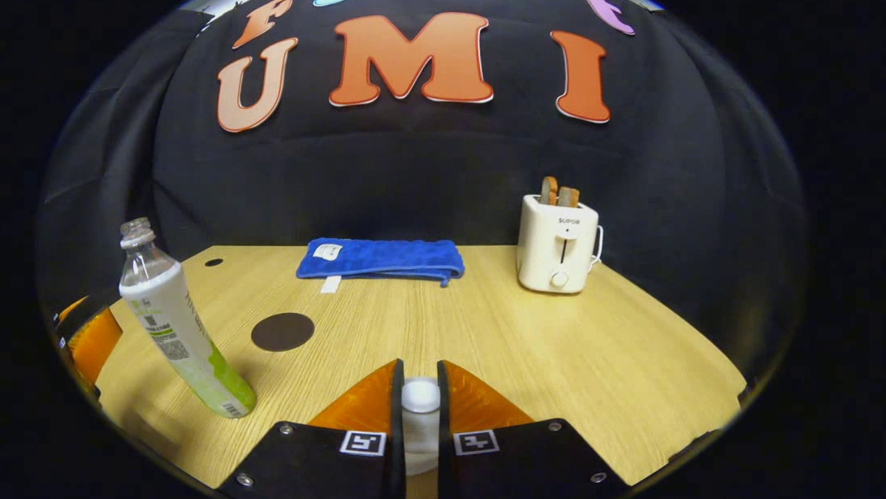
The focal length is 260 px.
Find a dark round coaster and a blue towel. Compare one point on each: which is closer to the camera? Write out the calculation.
Dark round coaster: pixel (282, 332), depth ≈ 29.6 cm
Blue towel: pixel (358, 259), depth ≈ 50.1 cm
Comparison: 29.6 < 50.1
Closer to the camera: dark round coaster
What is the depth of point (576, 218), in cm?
35.0
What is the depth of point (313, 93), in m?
0.471
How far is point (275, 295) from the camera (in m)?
0.396
